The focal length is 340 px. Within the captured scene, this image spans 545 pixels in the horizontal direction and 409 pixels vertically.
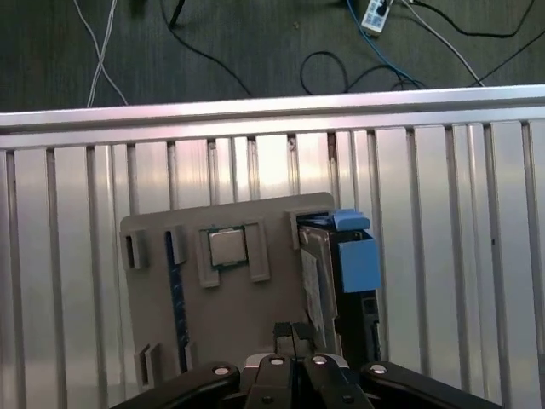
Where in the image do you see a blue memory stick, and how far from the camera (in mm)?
[178,290], 310 mm

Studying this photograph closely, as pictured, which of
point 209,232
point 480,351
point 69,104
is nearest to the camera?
point 209,232

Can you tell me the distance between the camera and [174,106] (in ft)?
1.097

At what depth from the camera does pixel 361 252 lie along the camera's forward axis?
176 mm

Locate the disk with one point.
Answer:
(313, 281)

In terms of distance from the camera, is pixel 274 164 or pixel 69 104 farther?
pixel 69 104

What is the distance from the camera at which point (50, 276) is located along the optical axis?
330 mm

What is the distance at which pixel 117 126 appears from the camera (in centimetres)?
33.9

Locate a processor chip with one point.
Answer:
[228, 246]

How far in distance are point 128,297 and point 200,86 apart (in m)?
1.003

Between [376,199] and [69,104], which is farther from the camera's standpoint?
[69,104]

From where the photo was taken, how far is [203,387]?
0.101 meters

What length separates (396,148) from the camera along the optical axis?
34.0cm

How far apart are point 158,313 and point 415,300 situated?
252 millimetres

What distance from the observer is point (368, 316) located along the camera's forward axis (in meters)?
0.180

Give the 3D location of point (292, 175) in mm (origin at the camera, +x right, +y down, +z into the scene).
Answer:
(22, -33, 342)

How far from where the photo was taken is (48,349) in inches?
12.92

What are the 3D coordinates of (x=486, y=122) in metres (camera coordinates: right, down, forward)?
(0.220, -0.088, 0.341)

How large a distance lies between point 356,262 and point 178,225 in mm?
190

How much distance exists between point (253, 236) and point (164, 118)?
0.147 metres
